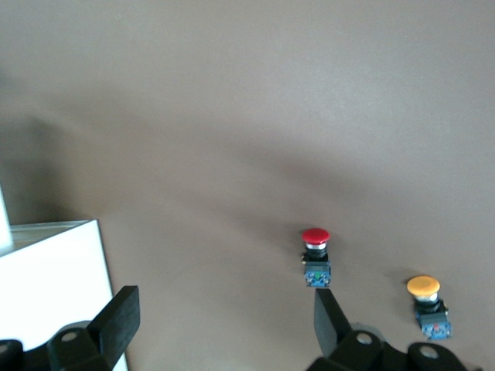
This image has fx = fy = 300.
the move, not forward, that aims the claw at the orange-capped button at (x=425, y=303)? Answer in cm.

right by 24.6cm, then down by 12.1cm

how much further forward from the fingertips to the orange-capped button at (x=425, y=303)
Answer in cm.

around 21.4cm

